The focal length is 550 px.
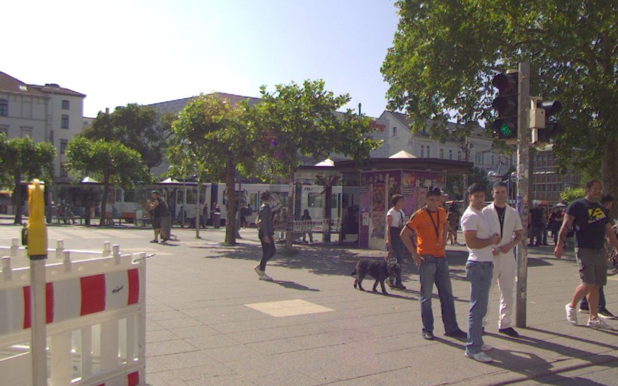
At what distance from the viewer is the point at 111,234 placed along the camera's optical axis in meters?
21.0

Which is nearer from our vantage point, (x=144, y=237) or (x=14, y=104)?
(x=144, y=237)

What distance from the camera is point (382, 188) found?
17.8m

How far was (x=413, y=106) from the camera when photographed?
26.8 m

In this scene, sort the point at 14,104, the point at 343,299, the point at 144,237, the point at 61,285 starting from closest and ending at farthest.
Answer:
the point at 61,285 < the point at 343,299 < the point at 144,237 < the point at 14,104

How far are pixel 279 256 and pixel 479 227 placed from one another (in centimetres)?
942

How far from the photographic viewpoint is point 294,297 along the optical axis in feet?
28.5

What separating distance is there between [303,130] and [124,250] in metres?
5.87

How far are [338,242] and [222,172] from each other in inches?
188

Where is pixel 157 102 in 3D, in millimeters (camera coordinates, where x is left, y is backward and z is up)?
(20477, -75231, 11834)

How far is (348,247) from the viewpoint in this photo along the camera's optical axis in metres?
17.5

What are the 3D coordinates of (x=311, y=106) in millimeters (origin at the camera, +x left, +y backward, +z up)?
(-60, -15336, 2302)

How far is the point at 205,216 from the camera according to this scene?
40.0m

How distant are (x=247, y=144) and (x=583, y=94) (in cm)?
1245

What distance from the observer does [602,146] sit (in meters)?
23.9

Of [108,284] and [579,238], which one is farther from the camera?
[579,238]

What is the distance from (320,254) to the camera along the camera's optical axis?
15334 mm

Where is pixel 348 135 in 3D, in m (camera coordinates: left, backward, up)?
(-1.04, -14.67, 1.47)

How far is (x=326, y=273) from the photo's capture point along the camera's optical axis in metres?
11.5

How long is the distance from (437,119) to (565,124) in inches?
327

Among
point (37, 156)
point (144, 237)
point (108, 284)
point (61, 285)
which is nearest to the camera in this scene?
point (61, 285)

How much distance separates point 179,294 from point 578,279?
5.66 metres

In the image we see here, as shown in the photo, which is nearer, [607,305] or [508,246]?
[508,246]
